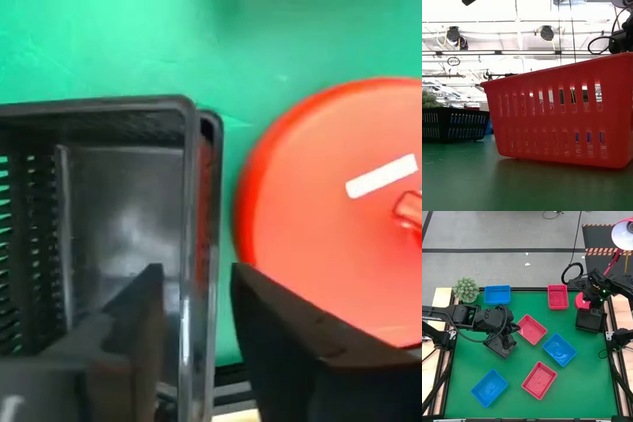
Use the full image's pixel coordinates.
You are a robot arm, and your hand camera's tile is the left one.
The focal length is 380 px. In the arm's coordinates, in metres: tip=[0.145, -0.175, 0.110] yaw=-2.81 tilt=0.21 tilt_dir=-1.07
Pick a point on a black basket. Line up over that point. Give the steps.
Black basket: at (88, 223)
Spot straight below the gripper: (192, 251)
Gap right in the image ≈ -0.057 m
Gap up in the image ≈ -0.005 m (measured parallel to the ground, though from here the point appears above the landing spot)
Image right, in the arm's axes = (cos(yaw), sin(yaw)) = (cos(-2.81), sin(-2.81)) = (-0.946, -0.326)
Image up, in the arm's axes = (-sin(yaw), cos(yaw)) = (0.326, -0.946)
Move = gap right × image right + gap up × image up = -0.057 × (-0.946, -0.326) + (-0.005) × (0.326, -0.946) = (0.052, 0.023) m
New position = tip + move = (0.145, -0.175) + (0.052, 0.023) = (0.197, -0.152) m
Distance to move = √(0.052² + 0.023²) = 0.057 m
Lined up already (within 0.02 m)? 0.057 ≥ 0.02, so no
